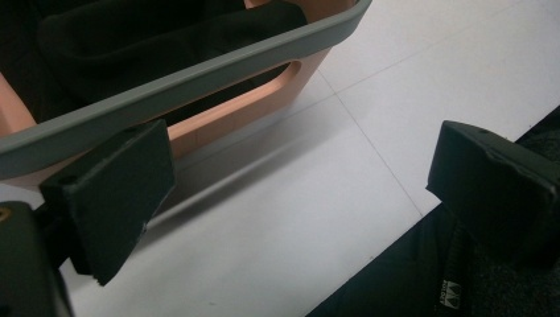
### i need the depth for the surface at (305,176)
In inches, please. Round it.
7 inches

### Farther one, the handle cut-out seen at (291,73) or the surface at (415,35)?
The surface at (415,35)

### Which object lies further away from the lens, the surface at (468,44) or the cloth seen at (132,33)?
The surface at (468,44)

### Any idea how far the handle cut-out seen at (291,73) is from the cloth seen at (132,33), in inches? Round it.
3 inches

